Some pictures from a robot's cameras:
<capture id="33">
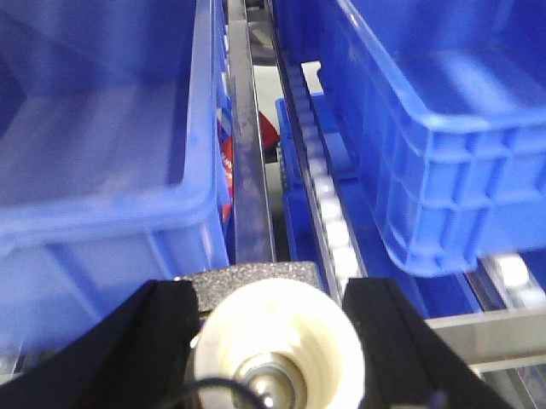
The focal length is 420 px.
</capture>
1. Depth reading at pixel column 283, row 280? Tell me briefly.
Pixel column 283, row 280 sits about 10.8 cm away.
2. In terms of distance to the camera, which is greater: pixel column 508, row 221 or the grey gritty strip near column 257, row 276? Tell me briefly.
I'd go with pixel column 508, row 221.
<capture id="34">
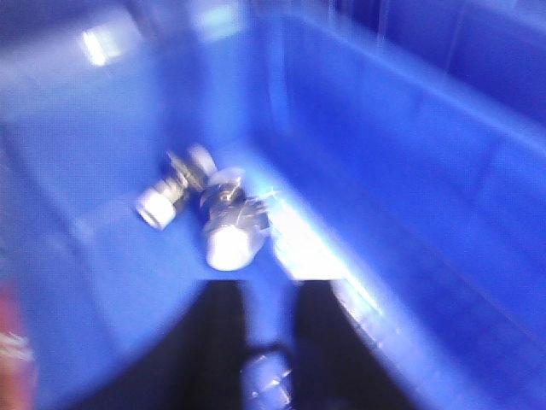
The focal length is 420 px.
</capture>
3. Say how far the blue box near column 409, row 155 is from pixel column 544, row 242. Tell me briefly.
The distance is about 12.1 cm.
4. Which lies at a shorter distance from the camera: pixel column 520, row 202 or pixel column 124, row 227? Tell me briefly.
It's pixel column 520, row 202.
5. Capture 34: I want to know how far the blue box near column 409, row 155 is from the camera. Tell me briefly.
I'd estimate 36.9 cm.
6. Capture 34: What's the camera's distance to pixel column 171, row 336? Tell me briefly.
I'd estimate 8.4 cm.
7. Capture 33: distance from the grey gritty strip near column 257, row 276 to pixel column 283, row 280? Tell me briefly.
Somewhere around 1.1 cm.
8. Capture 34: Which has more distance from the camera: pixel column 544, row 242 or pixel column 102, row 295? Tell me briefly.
Pixel column 102, row 295 is the more distant one.
